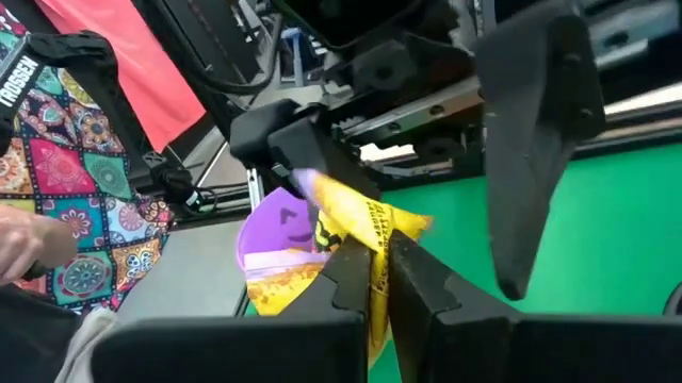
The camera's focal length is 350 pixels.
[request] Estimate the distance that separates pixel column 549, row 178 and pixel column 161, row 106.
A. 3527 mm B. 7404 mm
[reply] A.
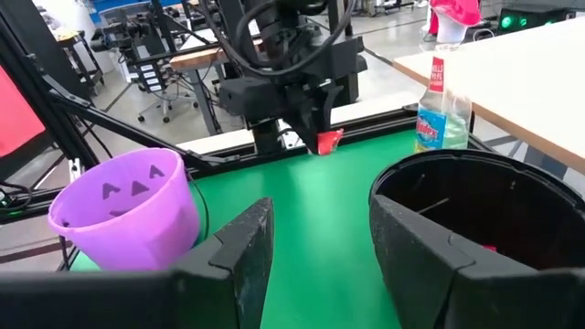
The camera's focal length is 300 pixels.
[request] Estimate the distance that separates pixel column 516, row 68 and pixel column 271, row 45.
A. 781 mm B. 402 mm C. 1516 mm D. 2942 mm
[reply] A.
